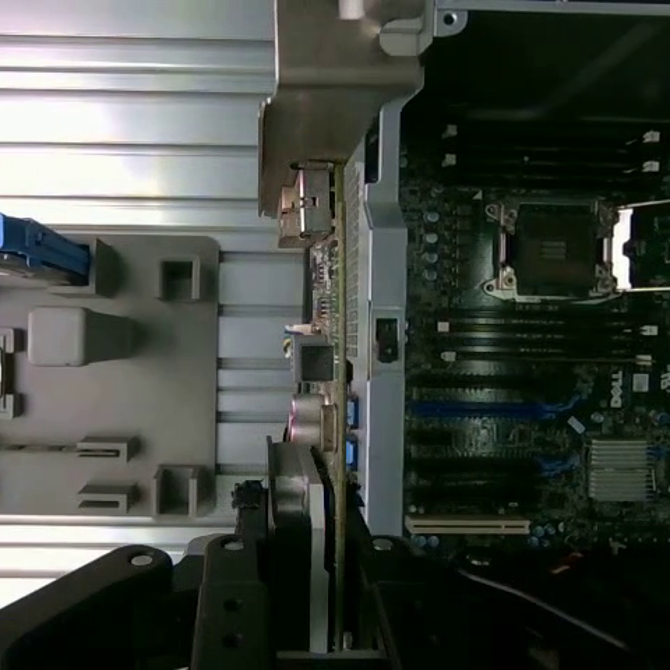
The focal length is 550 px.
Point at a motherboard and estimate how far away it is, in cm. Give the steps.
Pixel: (561, 243)
Edges: (556, 126), (556, 547)
Apparent size = 547 − 126 = 421 px
Actual size ≈ 30.6 cm
Distance from the camera = focal length × actual size / apparent size = 550 × 30.6 / 421 = 40.0 cm
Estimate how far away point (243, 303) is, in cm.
41.1
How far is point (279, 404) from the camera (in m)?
0.413
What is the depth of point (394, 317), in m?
0.244
